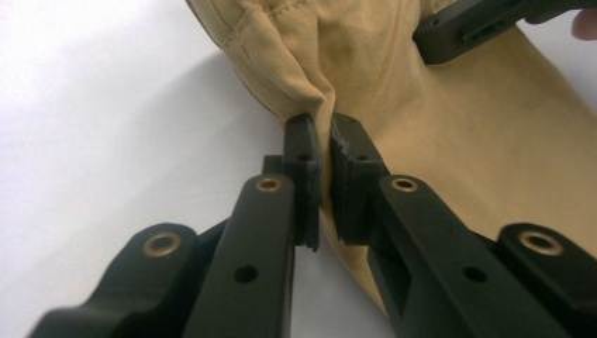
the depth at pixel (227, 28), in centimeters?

9.3cm

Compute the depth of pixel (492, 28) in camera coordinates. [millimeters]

123mm

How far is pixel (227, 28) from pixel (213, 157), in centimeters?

5.7cm

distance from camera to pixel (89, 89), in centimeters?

13.4cm

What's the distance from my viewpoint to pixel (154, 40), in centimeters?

15.3cm

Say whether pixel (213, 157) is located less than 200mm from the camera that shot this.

Yes

